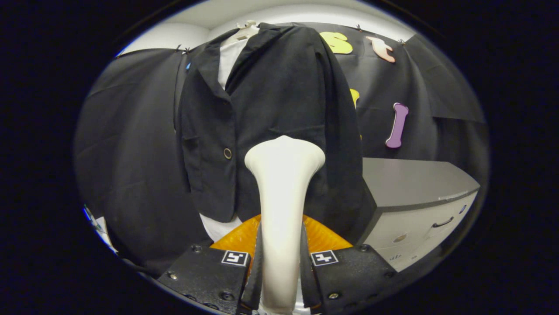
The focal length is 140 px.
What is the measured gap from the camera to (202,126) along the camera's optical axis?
0.903ft

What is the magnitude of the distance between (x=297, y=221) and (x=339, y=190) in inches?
6.71

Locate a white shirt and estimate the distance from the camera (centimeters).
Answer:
(228,61), 24.7 centimeters

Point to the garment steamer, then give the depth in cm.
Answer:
(283, 192), 12.4 cm

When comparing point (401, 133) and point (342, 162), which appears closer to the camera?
point (342, 162)

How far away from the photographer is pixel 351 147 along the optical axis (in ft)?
0.749

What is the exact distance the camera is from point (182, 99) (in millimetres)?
284

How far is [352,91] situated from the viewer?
22.65 inches

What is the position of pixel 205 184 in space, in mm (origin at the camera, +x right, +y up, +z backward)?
(-188, -70, -300)

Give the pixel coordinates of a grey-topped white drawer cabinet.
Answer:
[419, 197]

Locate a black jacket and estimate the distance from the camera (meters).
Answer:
(279, 113), 0.231 meters

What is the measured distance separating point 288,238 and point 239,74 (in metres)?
0.325

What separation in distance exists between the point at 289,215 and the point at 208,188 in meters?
0.265

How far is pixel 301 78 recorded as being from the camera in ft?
0.708

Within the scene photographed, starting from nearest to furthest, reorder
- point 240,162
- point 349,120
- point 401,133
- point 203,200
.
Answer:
point 349,120 → point 240,162 → point 203,200 → point 401,133

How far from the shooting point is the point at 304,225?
4.39 inches

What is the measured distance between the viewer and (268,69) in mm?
222

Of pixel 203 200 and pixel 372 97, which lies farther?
pixel 372 97

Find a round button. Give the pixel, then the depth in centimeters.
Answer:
(227,153), 26.6 centimeters

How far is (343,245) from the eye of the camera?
0.075 meters

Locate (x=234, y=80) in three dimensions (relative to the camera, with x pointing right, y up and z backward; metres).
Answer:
(-0.104, 0.192, -0.241)

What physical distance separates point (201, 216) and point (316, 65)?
53.3cm

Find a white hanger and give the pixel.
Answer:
(245, 30)
